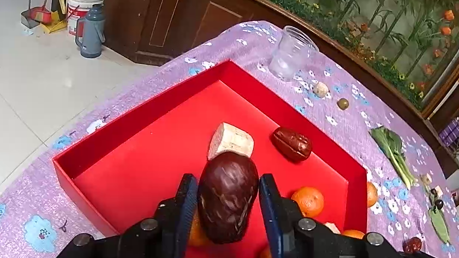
**For my lab report, what is the width of the wrinkled brown date at pixel (x=228, y=184), in centimeters?**
2.8 centimetres.

**Distance of the white chunk at pixel (x=228, y=139) from the lens, in centimeters?**
18.7 centimetres.

**Tell which is farther away: the red tray or the wrinkled brown date at pixel (x=228, y=184).**
The red tray.

